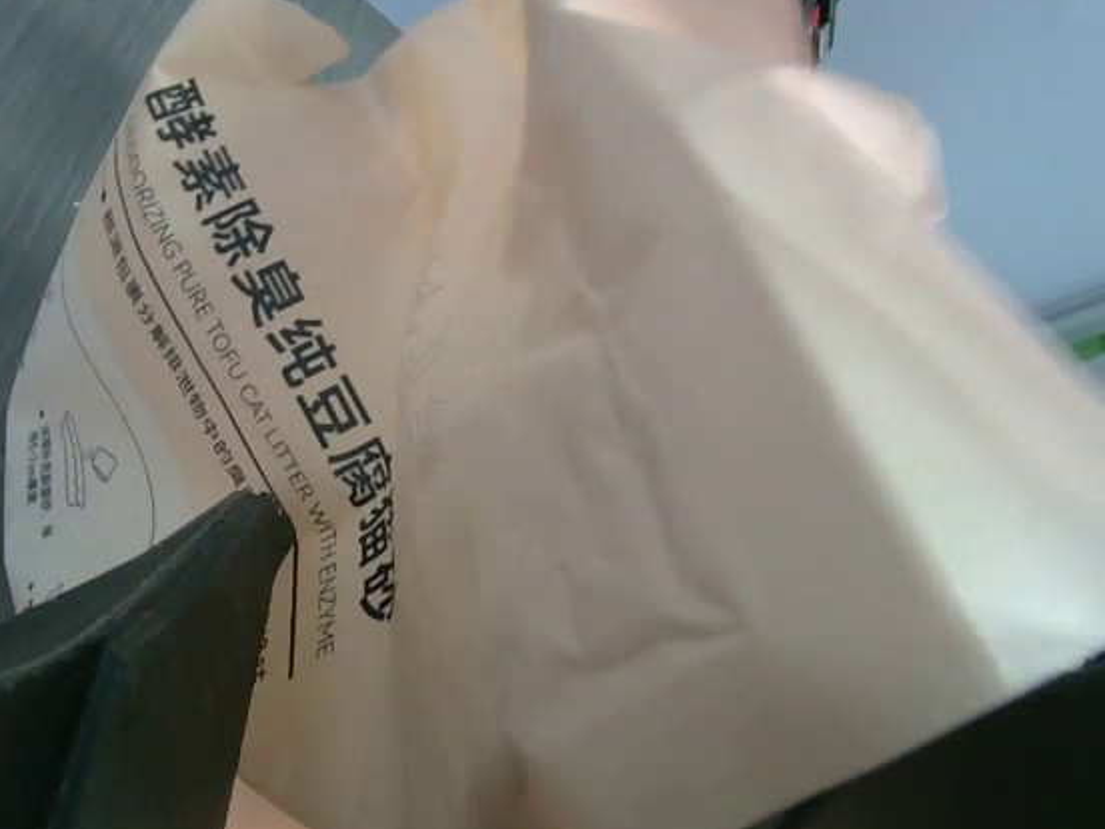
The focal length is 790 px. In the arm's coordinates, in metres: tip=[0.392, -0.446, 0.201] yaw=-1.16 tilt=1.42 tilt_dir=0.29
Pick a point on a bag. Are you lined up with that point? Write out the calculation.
Bag: pixel (689, 489)
Spot straight below the gripper: (120, 663)
Gap right in the image: about -0.032 m, ignoring height (the point only appears right of the landing spot because of the viewpoint)
Gap up in the image: about -0.029 m, ignoring height (the point only appears above the landing spot because of the viewpoint)
Image right, in the arm's axes = (cos(yaw), sin(yaw)) = (cos(-1.16), sin(-1.16)) = (0.399, -0.917)
Image up, in the arm's axes = (-sin(yaw), cos(yaw)) = (0.917, 0.399)
Move = gap right * image right + gap up * image up = -0.032 * (0.399, -0.917) + (-0.029) * (0.917, 0.399) = (-0.039, 0.018) m
Target = tip + move = (0.392, -0.446) + (-0.039, 0.018) = (0.353, -0.428) m
Distance to move = sqrt((-0.039)^2 + 0.018^2) = 0.043 m
Lined up (within 0.02 m)? 0.043 >= 0.02, so no
